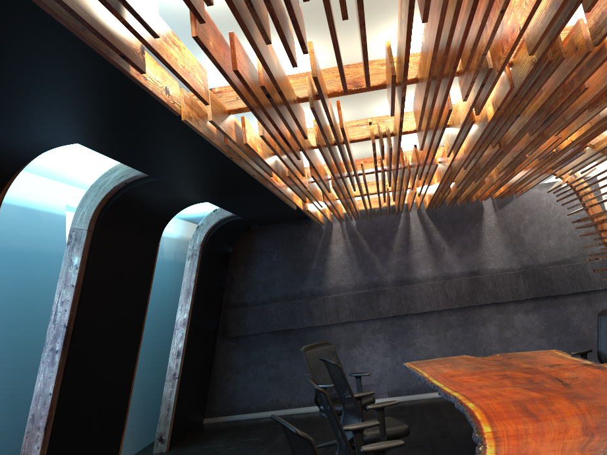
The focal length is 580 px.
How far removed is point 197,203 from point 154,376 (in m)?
3.80

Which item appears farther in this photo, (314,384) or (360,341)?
(360,341)

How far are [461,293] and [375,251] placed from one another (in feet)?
4.98

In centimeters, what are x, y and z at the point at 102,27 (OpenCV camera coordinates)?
(-80, -79, 221)

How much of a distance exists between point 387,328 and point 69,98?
7.52 meters

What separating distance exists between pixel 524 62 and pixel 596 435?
87.5 inches

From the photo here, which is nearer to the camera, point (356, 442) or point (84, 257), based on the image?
point (356, 442)

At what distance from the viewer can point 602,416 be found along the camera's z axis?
396cm

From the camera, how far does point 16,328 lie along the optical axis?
6154 millimetres

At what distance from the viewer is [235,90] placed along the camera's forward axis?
2.99 metres

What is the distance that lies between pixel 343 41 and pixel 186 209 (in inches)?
272

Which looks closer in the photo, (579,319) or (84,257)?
(84,257)

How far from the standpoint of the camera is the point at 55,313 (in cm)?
534

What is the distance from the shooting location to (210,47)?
2.49 m

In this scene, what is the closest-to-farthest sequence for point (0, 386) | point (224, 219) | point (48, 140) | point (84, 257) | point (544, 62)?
point (544, 62)
point (48, 140)
point (84, 257)
point (0, 386)
point (224, 219)

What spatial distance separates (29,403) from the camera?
6.27 m

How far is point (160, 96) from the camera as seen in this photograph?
2995 millimetres

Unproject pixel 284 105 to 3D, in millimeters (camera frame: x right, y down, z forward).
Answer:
(-124, -790, 3670)

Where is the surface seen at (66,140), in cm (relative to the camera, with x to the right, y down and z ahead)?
(-161, -59, 388)

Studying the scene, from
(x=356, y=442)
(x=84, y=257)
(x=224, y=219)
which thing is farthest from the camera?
(x=224, y=219)

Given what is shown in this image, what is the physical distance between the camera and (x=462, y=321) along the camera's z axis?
962 cm

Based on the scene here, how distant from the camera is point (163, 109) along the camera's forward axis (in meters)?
3.51

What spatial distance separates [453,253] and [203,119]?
6.83m
